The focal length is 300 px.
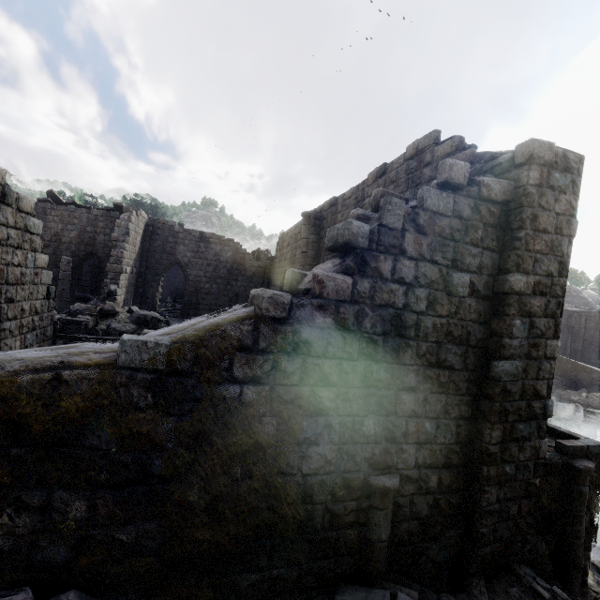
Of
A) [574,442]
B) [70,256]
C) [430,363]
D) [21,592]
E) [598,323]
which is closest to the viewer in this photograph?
[21,592]

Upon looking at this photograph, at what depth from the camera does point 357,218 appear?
16.1ft

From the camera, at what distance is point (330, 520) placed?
4.39 meters

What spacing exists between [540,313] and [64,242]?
968 inches

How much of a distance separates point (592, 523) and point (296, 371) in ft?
24.4

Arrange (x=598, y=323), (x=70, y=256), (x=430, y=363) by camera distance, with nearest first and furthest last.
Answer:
(x=430, y=363)
(x=70, y=256)
(x=598, y=323)

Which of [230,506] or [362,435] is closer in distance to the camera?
[230,506]

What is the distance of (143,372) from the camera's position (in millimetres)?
3562

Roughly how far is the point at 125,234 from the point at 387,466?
17308 millimetres

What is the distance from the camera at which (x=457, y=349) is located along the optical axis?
5.00 meters

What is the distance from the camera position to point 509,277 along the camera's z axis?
16.2 feet

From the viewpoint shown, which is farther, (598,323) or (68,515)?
(598,323)

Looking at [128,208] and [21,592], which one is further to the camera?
[128,208]

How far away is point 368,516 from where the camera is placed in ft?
15.1

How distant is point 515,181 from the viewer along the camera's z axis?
5098 millimetres

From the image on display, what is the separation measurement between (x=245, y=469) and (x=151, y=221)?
20942 millimetres

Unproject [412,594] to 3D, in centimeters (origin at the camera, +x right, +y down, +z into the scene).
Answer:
(164, 431, 438)

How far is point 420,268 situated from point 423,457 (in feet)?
10.1

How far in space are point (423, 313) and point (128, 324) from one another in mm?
12479

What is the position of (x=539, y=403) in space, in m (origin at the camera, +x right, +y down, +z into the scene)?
(4.17, 1.80, 5.23)

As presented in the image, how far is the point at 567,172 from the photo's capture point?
5.16 meters

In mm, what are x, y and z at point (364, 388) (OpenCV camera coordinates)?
(968, 1336, 4523)

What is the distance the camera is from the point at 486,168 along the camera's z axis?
5.66 m
